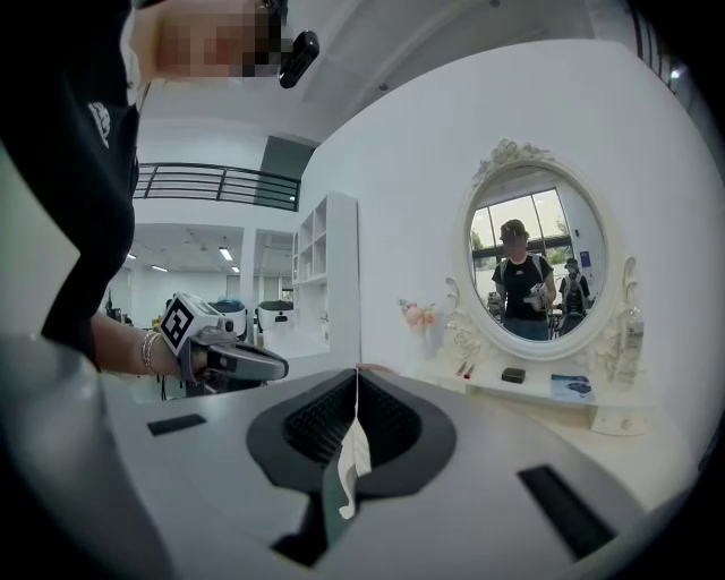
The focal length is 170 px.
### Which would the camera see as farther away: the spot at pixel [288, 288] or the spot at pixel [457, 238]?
spot at pixel [288, 288]

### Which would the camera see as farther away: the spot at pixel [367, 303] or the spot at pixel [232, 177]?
spot at pixel [232, 177]

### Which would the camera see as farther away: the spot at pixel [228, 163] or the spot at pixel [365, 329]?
spot at pixel [228, 163]

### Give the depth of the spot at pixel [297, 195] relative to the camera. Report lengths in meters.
3.20

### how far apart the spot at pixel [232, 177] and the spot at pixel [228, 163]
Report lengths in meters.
0.43

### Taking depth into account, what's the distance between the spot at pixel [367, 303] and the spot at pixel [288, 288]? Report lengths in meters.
4.39

